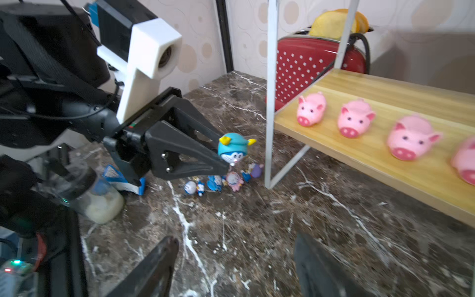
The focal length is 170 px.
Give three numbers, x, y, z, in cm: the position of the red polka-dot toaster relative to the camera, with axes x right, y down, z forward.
(15.3, -19.4, 36.7)
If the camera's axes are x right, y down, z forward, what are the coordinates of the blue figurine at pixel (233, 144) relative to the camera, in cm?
(-0.3, -0.2, 14.8)
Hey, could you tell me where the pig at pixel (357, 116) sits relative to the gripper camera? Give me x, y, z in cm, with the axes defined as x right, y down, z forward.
(13.1, -3.1, 18.0)
